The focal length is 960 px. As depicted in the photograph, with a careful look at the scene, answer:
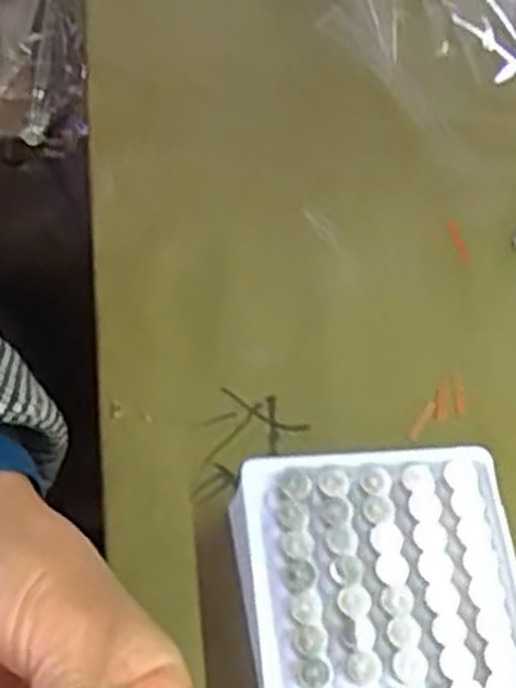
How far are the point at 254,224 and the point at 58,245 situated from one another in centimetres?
77.1

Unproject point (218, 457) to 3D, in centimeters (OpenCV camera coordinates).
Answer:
(-1.6, 4.7, 39.1)

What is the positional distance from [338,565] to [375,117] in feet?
0.83

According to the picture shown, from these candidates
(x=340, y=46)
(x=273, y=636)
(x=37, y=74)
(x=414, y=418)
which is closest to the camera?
(x=273, y=636)

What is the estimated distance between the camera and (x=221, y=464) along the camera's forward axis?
39.0 centimetres

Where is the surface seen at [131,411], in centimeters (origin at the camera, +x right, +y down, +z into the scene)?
(-5.3, 2.8, 39.9)

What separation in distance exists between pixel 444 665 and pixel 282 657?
5.4cm

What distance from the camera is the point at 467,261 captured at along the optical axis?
0.47 metres

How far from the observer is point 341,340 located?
43.1 centimetres

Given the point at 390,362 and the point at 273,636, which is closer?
the point at 273,636

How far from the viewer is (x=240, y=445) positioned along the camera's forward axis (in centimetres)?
39.6

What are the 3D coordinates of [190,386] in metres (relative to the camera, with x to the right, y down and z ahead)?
(-0.029, 0.018, 0.408)

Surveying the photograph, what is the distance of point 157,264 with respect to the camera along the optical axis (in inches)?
17.28

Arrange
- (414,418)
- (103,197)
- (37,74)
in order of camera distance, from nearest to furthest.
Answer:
(414,418) < (103,197) < (37,74)

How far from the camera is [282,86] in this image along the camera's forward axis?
1.685 feet

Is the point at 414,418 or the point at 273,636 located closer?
the point at 273,636

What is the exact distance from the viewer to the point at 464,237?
1.556ft

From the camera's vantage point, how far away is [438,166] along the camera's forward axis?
484 mm

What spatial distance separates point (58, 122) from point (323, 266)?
0.638 feet

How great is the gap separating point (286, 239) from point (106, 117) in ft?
0.36

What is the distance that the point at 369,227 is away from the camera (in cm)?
47.2

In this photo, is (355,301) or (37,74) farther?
(37,74)

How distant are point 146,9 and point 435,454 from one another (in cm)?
31.3
